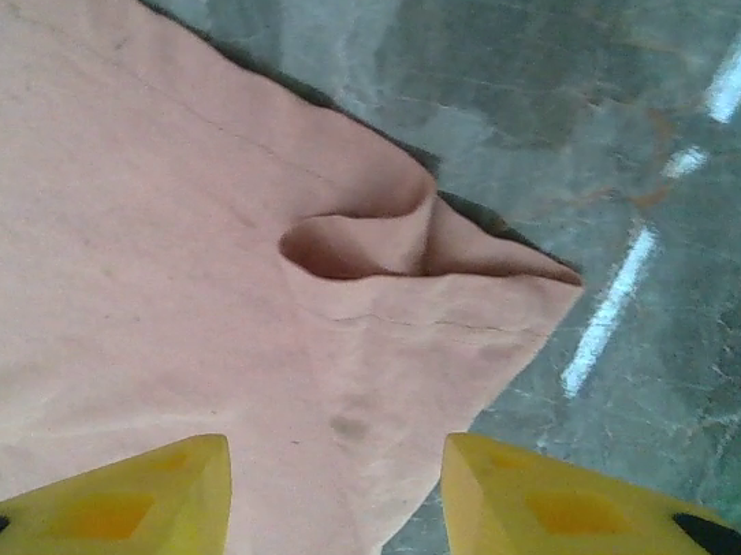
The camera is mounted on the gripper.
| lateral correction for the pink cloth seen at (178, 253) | Left |
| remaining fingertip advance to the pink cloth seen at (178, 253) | 10.0 centimeters |
